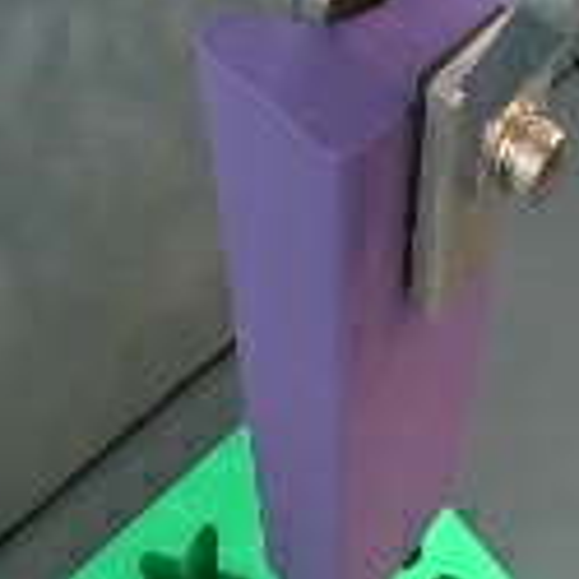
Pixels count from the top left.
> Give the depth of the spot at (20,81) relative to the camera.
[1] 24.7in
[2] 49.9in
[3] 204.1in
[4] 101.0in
1
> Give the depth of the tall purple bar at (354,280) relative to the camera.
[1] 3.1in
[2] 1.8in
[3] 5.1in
3
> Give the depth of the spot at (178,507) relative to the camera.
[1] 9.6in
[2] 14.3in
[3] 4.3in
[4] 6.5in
2
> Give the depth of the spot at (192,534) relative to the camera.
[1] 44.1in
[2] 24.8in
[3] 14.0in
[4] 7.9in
3
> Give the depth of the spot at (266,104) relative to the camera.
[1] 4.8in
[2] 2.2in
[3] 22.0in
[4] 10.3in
1
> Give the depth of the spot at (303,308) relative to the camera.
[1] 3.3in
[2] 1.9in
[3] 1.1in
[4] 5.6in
4
